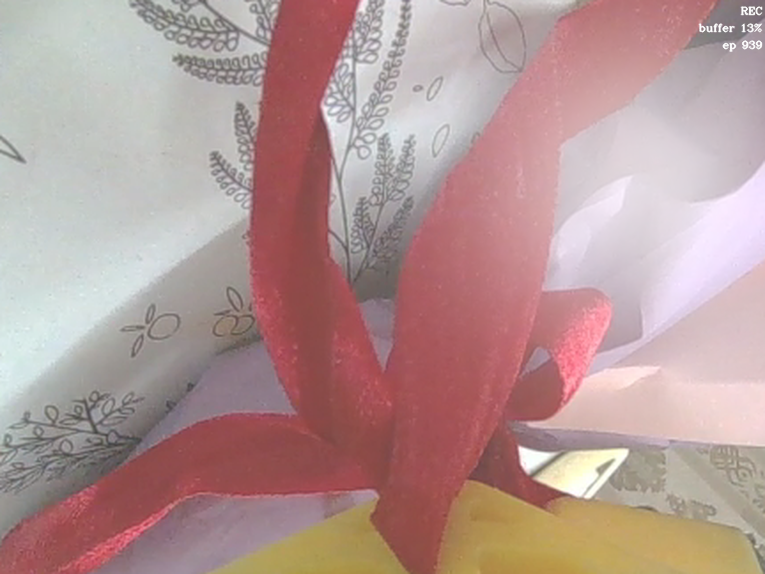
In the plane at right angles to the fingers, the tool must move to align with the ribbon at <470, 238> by 0.4cm to the right and 4.1cm up.
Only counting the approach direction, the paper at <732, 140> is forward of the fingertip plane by 3.7cm.
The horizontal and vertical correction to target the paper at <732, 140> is 4.7cm to the right and 4.2cm up.
